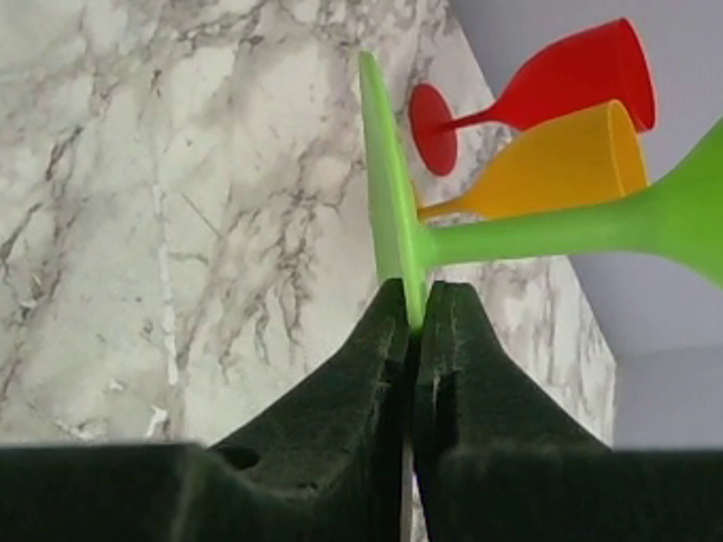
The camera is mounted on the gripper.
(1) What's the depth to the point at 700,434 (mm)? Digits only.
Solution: 896
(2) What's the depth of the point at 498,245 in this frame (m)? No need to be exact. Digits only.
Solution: 0.16
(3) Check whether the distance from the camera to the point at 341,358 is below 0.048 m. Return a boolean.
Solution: false
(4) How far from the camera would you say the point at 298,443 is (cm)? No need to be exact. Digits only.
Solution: 8
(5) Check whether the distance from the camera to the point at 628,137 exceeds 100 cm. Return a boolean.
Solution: false
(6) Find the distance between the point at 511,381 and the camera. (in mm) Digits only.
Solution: 95
